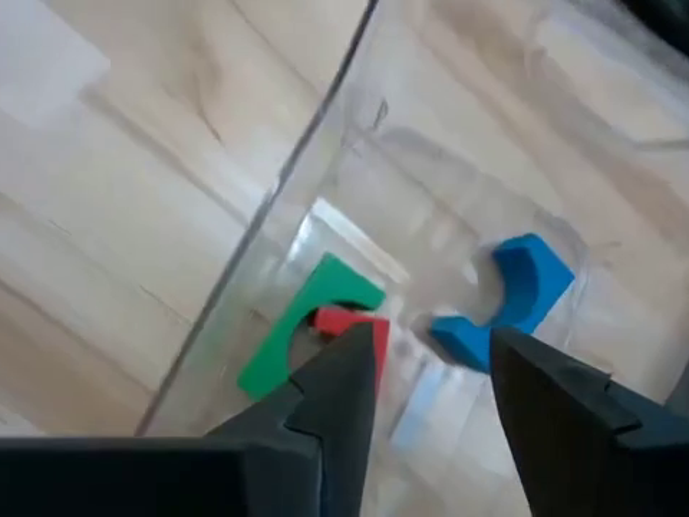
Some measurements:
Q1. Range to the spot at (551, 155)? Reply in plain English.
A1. I'd say 9.6in.

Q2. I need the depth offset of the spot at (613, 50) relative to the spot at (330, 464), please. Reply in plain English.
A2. by 7.6in

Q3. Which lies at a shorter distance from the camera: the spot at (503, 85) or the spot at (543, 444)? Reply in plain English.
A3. The spot at (543, 444) is closer.

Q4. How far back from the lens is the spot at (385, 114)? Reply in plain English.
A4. Looks like 9.1in.

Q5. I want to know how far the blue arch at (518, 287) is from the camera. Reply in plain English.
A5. Roughly 8.5in.

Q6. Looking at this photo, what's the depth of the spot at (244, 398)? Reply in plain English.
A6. About 8.1in.

